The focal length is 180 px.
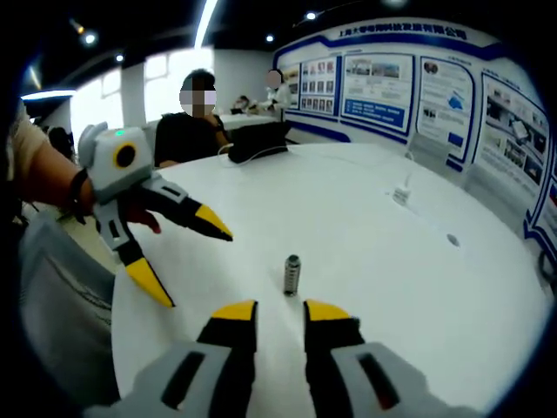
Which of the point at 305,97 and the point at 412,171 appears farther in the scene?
the point at 305,97

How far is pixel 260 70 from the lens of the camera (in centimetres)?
357.8

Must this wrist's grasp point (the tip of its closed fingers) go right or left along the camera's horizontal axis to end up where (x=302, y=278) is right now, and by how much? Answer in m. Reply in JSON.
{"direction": "right", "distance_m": 0.022}

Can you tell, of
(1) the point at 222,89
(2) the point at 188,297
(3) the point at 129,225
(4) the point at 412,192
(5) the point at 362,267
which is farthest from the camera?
(1) the point at 222,89

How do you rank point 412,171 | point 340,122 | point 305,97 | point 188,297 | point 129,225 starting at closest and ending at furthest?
1. point 188,297
2. point 129,225
3. point 412,171
4. point 340,122
5. point 305,97

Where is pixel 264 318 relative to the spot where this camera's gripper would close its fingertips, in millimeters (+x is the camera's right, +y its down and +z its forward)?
(-22, 47, 44)

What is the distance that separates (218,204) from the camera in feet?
1.149

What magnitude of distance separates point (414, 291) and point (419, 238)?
0.134m

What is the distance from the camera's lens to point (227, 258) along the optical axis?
237 mm

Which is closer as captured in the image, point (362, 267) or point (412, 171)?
point (362, 267)

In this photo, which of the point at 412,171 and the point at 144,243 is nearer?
the point at 144,243

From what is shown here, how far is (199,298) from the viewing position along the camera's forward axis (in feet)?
0.598

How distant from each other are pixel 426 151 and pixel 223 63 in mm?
4512

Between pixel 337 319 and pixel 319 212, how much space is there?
0.872 ft

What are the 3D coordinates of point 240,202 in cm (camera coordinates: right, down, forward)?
(-8.1, -2.5, 35.7)

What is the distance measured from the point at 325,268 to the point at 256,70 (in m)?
5.042

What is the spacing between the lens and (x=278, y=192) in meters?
0.395

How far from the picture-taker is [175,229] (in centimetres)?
28.1

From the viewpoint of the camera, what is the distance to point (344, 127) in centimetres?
254.4

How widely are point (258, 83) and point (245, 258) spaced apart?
16.239 feet

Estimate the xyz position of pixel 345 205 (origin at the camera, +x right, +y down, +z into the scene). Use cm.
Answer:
(13.0, -2.1, 36.0)

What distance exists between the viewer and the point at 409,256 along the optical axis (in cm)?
23.8

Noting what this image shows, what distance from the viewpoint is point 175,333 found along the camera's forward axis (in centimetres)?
13.9

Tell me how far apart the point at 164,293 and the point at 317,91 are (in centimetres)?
356.2

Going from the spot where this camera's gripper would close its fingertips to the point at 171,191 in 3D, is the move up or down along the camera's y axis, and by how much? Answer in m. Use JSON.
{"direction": "up", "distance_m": 0.088}

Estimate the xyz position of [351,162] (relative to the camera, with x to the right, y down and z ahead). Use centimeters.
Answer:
(25.1, -19.0, 60.6)

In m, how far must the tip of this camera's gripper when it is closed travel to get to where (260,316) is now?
0.070
